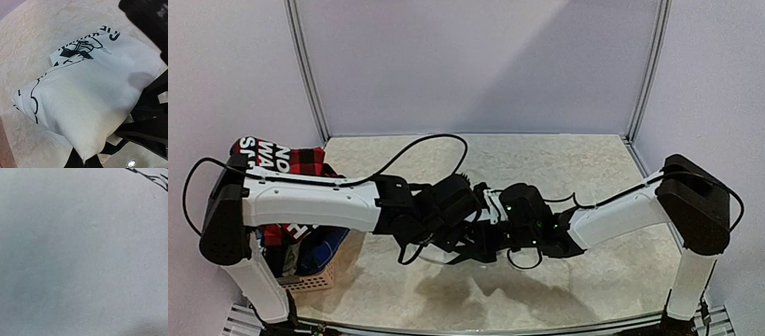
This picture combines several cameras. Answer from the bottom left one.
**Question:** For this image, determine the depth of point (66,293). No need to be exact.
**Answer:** Approx. 8 centimetres

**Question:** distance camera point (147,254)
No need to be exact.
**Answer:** Approx. 9 centimetres

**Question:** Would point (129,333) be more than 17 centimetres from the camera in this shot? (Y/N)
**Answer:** N

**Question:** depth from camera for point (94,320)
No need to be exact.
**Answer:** Approx. 8 centimetres

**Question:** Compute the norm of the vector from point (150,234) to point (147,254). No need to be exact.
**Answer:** Approx. 1 centimetre

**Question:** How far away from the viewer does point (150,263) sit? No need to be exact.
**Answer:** Approx. 9 centimetres

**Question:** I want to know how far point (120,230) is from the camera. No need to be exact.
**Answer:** Approx. 9 centimetres

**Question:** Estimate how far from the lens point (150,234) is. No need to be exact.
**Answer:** Approx. 9 centimetres

